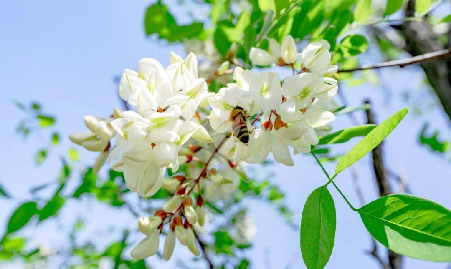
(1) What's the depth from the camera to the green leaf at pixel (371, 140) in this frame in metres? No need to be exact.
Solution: 0.14 m
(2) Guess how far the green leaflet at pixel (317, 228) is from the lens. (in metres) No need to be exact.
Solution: 0.15 m
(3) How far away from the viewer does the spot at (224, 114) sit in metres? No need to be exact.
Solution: 0.17 m
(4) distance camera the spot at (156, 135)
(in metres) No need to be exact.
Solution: 0.15 m
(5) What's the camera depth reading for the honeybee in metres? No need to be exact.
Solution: 0.16 m
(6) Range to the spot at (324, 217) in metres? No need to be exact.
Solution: 0.16 m
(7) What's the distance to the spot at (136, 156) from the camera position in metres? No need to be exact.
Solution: 0.15 m
